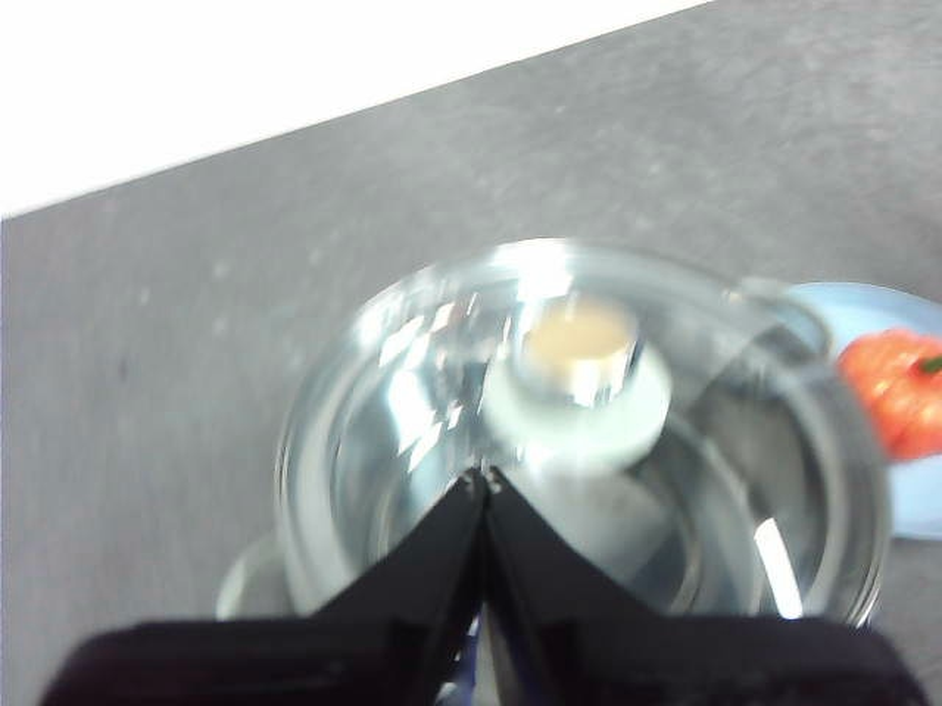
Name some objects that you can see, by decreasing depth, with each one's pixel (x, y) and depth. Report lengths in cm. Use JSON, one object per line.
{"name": "light blue plate", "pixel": [851, 311], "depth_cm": 48.5}
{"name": "orange pumpkin toy", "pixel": [897, 374], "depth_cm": 39.3}

